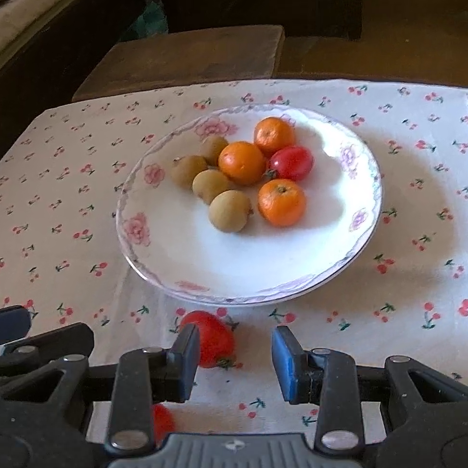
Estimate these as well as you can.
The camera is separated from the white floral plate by 24 centimetres.
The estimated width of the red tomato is 3 centimetres.
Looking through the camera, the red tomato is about 25 centimetres away.
